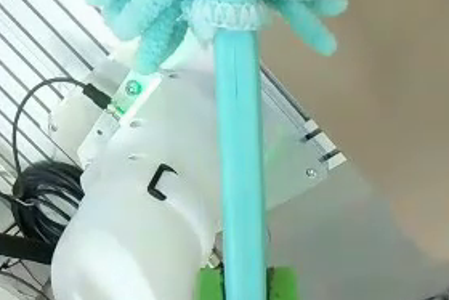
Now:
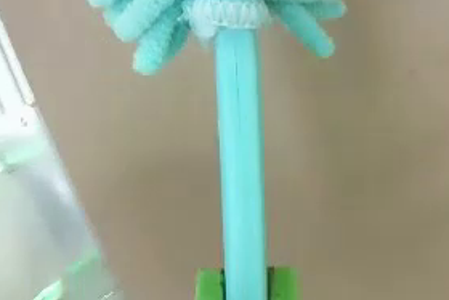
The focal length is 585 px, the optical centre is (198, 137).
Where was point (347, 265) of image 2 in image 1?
out of view
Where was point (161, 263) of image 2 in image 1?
[390, 115]
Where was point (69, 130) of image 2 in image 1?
hidden
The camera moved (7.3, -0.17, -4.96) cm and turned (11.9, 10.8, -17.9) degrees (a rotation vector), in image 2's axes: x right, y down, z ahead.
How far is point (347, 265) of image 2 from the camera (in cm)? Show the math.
Match in image 1: out of view, so can't triangulate
Depth by eye ≈ 39.0 cm
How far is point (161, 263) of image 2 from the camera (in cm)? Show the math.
Match in image 1: (390, 115)
Lens distortion: too large to triangulate
Depth by eye ≈ 44.6 cm
